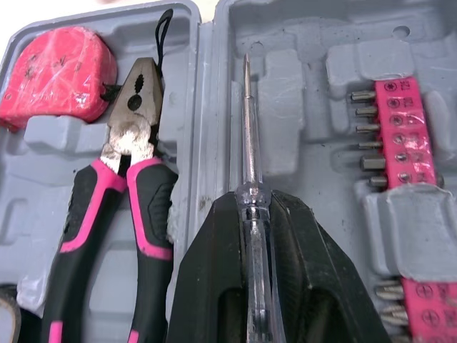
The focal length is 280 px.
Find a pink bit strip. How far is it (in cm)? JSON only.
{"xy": [403, 121], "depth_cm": 10.6}
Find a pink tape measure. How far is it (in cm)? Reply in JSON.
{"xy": [57, 75], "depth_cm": 14.8}
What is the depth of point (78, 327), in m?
0.11
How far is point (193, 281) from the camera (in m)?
0.06
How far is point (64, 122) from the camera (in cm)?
14.1
